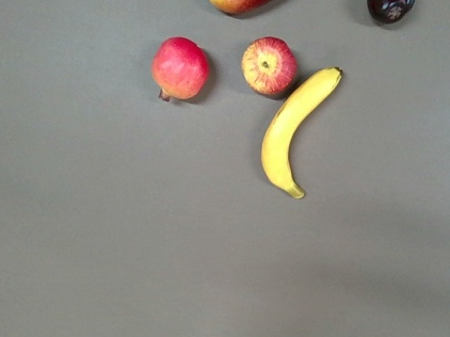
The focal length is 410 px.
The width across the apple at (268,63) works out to 0.073 metres.
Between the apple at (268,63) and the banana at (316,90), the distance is 0.076 metres.
